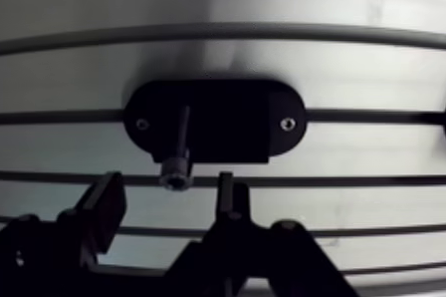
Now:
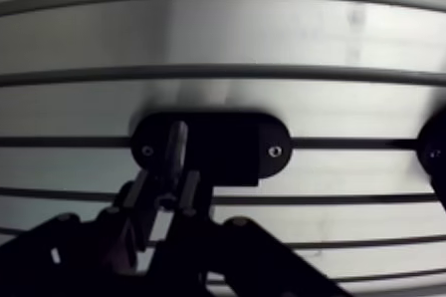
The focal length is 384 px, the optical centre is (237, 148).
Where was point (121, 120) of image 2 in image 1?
[114, 90]
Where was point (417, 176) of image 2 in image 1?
[444, 156]
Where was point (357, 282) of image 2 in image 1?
[375, 274]
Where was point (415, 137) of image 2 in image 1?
[443, 110]
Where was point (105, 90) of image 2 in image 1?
[95, 56]
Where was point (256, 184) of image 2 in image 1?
[266, 162]
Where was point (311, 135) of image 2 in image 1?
[328, 106]
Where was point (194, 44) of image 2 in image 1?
[195, 0]
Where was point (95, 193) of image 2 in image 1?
[87, 175]
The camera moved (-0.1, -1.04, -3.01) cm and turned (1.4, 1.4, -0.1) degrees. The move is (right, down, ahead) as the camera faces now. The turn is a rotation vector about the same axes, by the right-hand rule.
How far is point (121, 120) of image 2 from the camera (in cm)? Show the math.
In image 1: (114, 90)
Lens distortion: too large to triangulate
Depth by eye ≈ 24.2 cm
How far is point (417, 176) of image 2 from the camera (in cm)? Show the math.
In image 1: (444, 156)
Lens distortion: too large to triangulate
Depth by eye ≈ 26.5 cm
